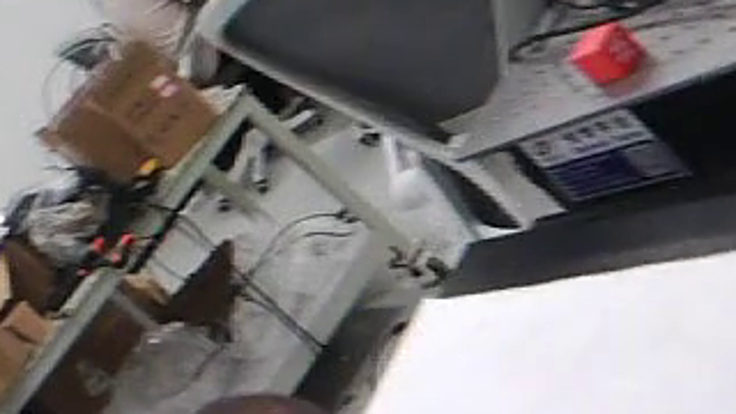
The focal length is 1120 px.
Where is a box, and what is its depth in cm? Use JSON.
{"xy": [136, 113], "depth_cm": 249.9}
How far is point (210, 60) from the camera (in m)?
2.83
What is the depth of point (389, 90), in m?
1.45
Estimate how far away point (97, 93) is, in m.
2.49
